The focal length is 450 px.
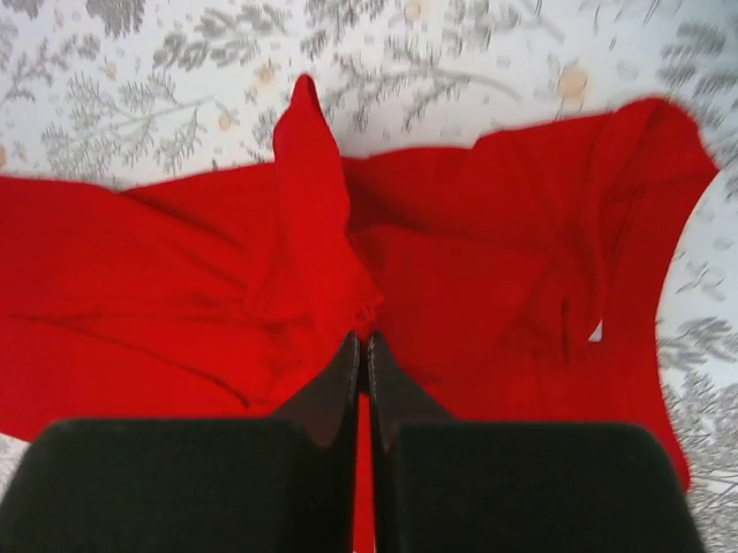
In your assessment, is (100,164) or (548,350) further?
(100,164)

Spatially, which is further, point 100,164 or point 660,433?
point 100,164

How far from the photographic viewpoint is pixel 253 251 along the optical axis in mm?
285

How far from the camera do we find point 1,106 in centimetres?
36.8

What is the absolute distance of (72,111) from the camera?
1.119ft

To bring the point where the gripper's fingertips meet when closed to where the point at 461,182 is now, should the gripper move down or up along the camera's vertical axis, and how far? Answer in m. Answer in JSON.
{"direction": "up", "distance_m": 0.070}

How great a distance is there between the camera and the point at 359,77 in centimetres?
25.8

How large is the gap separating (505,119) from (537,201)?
4.8 centimetres

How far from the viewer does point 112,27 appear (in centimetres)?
31.8

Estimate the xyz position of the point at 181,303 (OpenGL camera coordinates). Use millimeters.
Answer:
(-129, -15, -311)

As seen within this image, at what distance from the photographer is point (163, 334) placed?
32.5 centimetres

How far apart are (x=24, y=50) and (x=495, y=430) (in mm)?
465

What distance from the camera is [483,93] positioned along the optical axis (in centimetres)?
23.6

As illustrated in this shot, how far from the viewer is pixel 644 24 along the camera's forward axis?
207 millimetres

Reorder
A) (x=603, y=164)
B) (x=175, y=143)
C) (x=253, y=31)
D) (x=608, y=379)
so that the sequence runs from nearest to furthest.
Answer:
(x=603, y=164) < (x=608, y=379) < (x=253, y=31) < (x=175, y=143)

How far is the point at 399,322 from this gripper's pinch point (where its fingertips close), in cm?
9.0

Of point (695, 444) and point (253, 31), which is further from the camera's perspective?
point (253, 31)

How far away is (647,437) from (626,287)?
0.212 m

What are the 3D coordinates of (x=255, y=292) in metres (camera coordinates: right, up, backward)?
(-0.071, -0.006, -0.283)

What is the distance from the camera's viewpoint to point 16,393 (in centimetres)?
38.8

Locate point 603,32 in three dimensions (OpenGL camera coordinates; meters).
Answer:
(0.112, 0.119, -0.213)

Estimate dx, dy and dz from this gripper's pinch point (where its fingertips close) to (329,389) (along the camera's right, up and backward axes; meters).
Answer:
(-0.007, -0.003, 0.056)

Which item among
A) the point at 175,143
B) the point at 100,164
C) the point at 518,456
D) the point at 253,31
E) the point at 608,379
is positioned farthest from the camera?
the point at 100,164

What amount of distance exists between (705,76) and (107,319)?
39.5 cm

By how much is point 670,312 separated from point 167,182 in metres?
0.311

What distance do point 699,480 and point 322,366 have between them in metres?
0.206

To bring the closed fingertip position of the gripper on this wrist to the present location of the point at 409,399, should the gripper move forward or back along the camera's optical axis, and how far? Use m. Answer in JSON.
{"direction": "back", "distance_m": 0.061}
